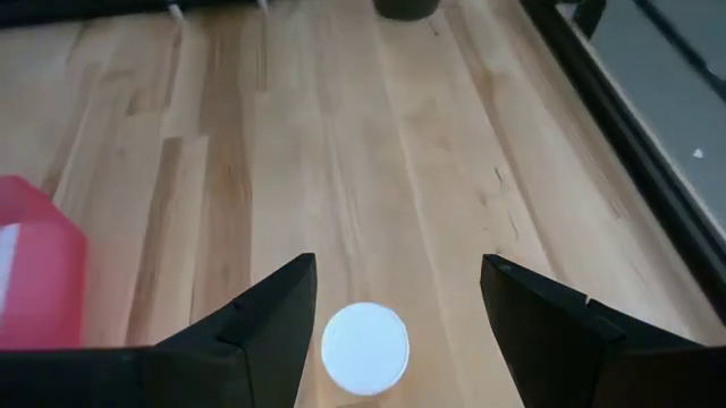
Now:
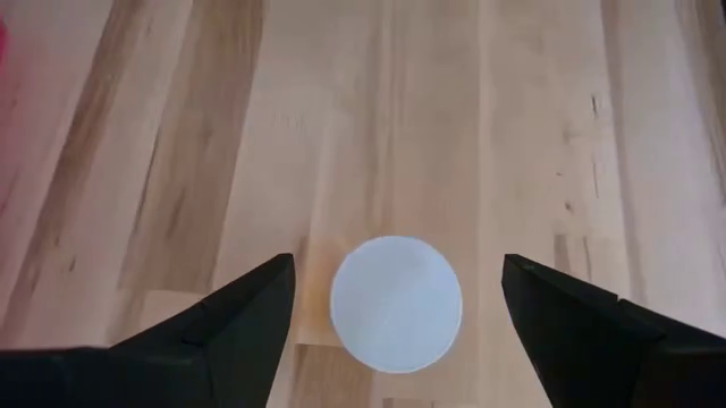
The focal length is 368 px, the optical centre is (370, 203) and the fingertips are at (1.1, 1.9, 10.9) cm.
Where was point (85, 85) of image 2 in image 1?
[141, 260]
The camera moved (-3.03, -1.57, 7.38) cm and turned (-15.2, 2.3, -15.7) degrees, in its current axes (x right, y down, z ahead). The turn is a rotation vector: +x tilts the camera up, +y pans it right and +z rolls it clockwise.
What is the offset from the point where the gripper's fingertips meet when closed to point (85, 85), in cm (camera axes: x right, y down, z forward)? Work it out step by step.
Match in image 1: (141, 260)
Lens distortion: small
With the camera's turn undone = (141, 260) rotated by (15.2, -2.3, 15.7) degrees = (122, 94)
Disparity in x = 122 - 85 = 37 px
Pixels from centre = 122 - 370 = -248 px
Depth = (focal length * move right - pixels from centre * move ahead) / disparity = (368 * (-3.03) - (-248) * 7.38) / 37 = (-1115.04 - (-1830.24)) / 37 = 715.2 / 37 = 19.3 cm
Right of the camera ≈ -15.3 cm
Down from the camera ≈ -6.3 cm
From the fingertips = (right, down, depth) - fingertips = (-15.3, -6.3, 19.3) - (1.1, 1.9, 10.9) = (-16.4, -8.2, 8.4) cm
Is that point where the fingertips would close? no
